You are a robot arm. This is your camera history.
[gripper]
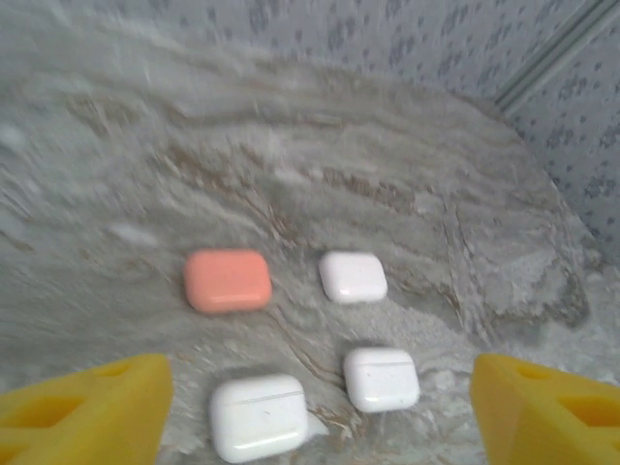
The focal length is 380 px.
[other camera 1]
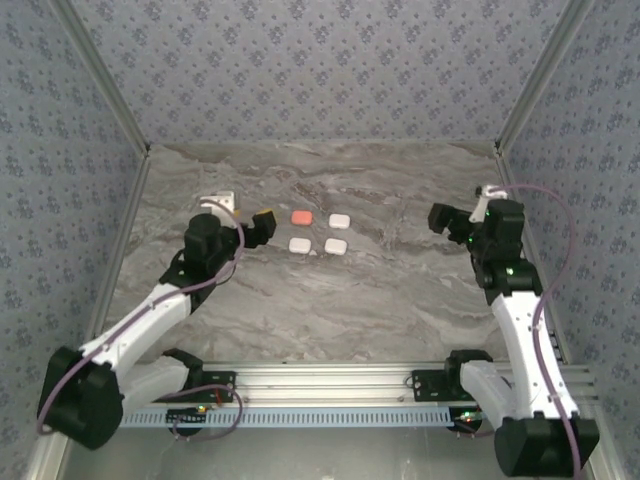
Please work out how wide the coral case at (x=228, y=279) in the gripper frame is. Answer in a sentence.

The coral case at (x=228, y=279) in the gripper frame is approximately 5.8 centimeters in width.

